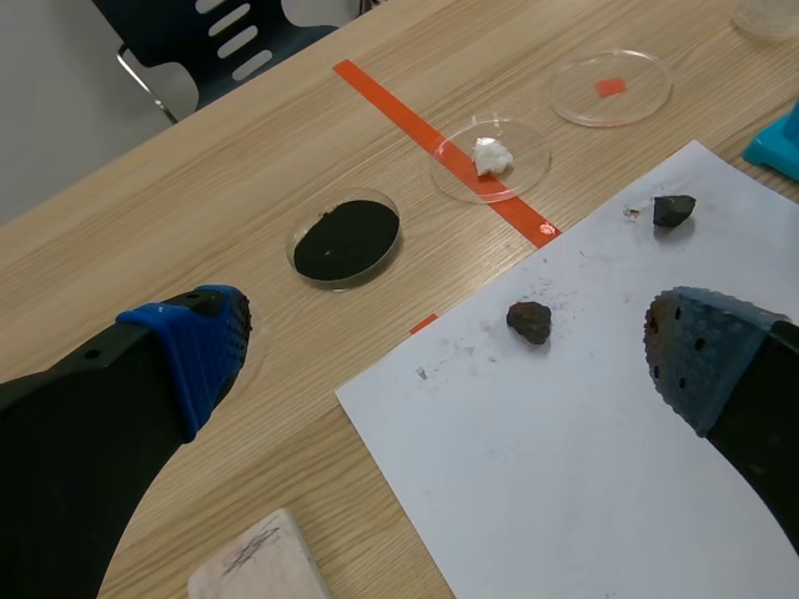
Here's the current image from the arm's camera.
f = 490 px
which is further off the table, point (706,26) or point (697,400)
point (697,400)

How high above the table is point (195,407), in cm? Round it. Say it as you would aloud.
nineteen centimetres

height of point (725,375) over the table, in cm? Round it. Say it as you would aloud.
eighteen centimetres

